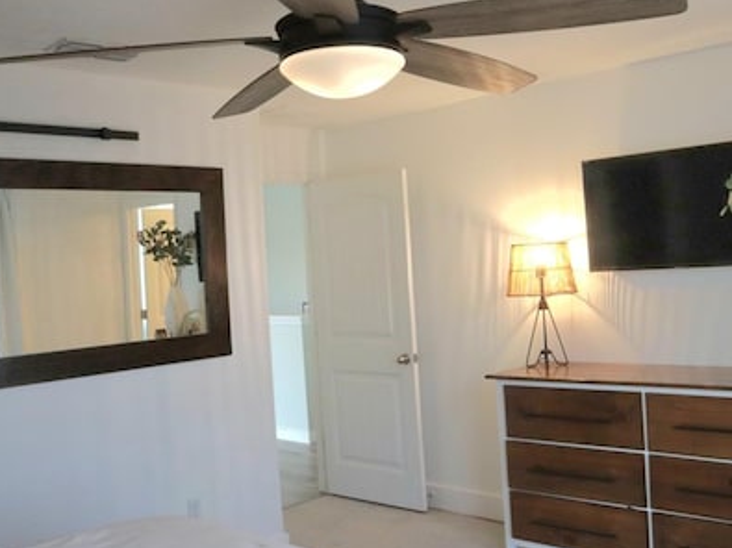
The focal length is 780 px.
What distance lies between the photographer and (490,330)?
4.35 metres

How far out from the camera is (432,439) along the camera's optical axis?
4683 millimetres

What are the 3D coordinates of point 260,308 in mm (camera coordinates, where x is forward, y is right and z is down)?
(4164, -545, 177)

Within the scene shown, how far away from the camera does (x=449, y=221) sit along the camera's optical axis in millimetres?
4536

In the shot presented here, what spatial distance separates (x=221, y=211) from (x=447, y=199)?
51.9 inches

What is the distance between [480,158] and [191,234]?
162 centimetres

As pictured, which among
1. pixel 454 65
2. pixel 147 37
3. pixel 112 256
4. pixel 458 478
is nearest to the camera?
pixel 454 65

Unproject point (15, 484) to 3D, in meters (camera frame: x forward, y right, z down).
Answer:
(3.30, -1.39, 0.84)

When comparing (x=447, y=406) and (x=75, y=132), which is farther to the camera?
(x=447, y=406)

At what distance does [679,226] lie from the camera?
137 inches

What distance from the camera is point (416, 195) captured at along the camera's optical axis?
469cm

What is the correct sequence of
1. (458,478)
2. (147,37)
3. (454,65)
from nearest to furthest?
(454,65) → (147,37) → (458,478)

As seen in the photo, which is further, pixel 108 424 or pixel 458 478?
pixel 458 478

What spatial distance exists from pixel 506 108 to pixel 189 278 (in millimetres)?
1890

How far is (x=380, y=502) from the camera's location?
15.6 feet

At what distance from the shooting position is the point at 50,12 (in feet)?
9.00

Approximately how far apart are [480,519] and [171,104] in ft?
9.01

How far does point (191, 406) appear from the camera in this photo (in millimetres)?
3863

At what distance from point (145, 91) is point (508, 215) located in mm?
1954

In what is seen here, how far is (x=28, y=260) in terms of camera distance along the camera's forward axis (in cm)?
337

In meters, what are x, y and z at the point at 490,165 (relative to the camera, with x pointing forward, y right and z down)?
(4.30, 0.69, -0.61)

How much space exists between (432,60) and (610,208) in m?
1.86

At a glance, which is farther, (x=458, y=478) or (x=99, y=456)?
(x=458, y=478)
